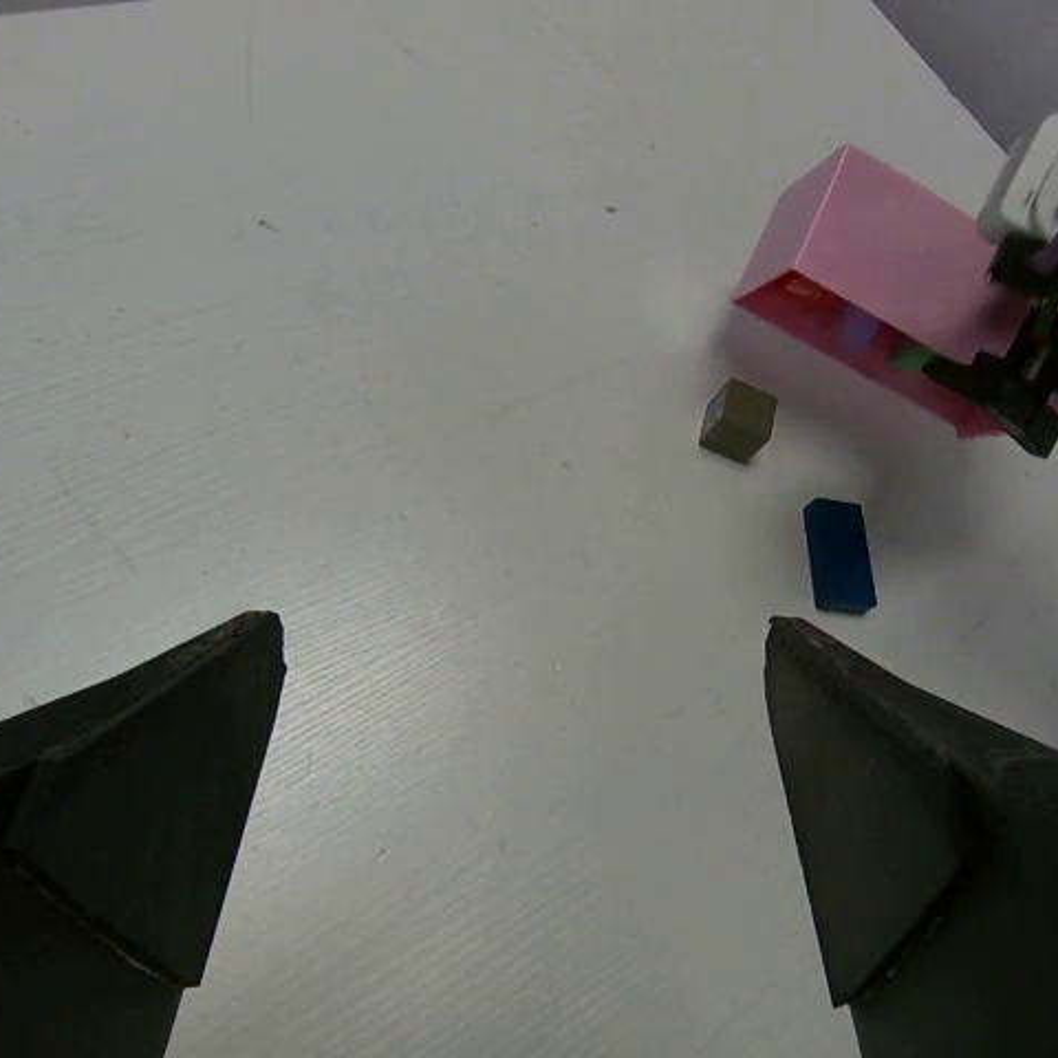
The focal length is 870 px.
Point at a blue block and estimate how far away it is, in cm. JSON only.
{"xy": [838, 552], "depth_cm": 45.5}
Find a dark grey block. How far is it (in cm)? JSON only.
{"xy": [739, 417], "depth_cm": 45.3}
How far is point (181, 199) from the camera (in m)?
0.437
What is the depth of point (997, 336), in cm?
42.4
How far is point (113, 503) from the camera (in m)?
0.365
